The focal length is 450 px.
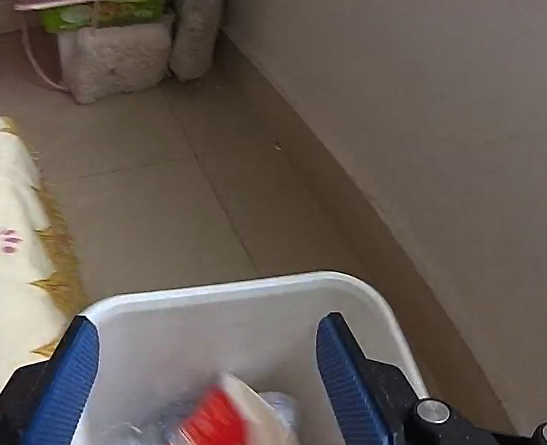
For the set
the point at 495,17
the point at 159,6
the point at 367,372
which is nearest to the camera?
the point at 367,372

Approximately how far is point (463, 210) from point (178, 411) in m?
0.397

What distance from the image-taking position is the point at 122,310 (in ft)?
0.908

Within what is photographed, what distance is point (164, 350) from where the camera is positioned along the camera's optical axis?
12.92 inches

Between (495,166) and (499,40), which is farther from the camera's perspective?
(495,166)

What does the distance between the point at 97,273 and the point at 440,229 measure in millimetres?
468

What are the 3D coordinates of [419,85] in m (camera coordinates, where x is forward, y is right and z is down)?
(0.530, 0.190, -0.171)

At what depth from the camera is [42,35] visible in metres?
0.814

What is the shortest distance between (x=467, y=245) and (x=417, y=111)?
0.180 m

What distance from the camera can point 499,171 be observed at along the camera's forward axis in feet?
1.487

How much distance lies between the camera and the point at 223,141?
0.830 m

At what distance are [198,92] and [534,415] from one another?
0.845 m

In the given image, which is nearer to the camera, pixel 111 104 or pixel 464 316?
pixel 464 316

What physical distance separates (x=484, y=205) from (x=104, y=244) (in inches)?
20.36

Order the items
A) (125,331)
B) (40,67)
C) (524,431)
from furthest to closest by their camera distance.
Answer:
(40,67), (524,431), (125,331)

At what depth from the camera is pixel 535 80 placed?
384 millimetres

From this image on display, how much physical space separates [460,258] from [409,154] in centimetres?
15.3

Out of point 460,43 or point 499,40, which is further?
point 460,43

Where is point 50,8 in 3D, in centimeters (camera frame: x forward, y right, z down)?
(67.5, -39.6, -39.5)

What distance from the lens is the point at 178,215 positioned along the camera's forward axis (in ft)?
2.261

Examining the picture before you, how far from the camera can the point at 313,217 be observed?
746mm

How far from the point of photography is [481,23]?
420mm

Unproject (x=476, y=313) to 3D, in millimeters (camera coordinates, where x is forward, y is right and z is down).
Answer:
(516, 259, 113)
